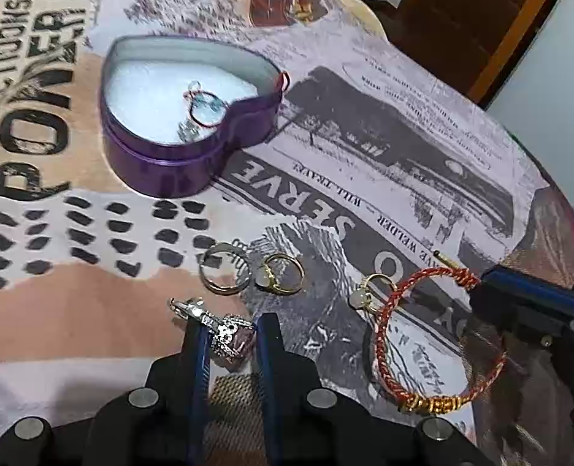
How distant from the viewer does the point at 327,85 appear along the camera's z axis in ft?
0.808

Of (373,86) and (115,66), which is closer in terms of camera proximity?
(115,66)

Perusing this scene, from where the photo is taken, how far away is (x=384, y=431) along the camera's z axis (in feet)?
0.241

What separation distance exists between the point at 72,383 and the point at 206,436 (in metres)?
0.044

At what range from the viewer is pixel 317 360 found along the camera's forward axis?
137 mm

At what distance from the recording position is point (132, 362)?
0.105m

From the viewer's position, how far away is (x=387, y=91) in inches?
10.35

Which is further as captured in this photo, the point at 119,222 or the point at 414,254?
the point at 414,254

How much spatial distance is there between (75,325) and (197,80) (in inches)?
5.71

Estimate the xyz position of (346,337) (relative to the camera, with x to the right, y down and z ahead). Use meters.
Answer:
(0.024, 0.041, 0.146)

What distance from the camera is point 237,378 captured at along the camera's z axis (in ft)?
0.410

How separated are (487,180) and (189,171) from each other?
0.194 m

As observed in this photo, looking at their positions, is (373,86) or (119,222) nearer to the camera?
(119,222)

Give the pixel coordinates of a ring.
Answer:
(203, 110)

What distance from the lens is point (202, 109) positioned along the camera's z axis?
17.4 centimetres

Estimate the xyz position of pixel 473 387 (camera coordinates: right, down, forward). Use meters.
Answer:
(0.083, 0.066, 0.140)

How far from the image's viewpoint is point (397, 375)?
5.43 inches

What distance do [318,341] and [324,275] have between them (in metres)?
0.030
